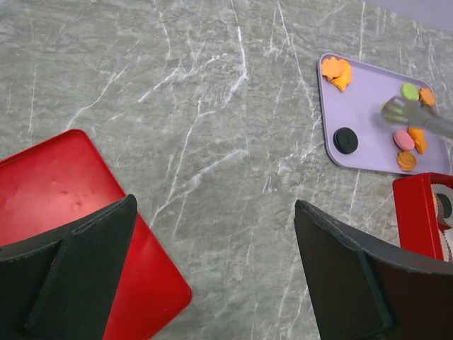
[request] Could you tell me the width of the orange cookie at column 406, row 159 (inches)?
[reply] 1.6 inches
